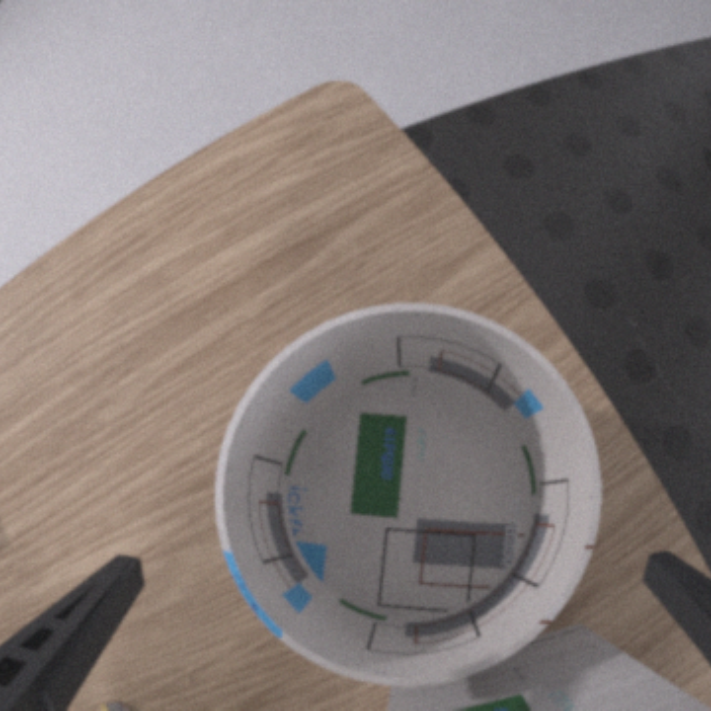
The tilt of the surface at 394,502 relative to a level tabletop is 0°.
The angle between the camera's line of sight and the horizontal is 73°.
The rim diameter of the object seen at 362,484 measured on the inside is 10 centimetres.
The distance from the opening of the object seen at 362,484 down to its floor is 6 centimetres.
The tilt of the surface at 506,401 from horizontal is 85°.
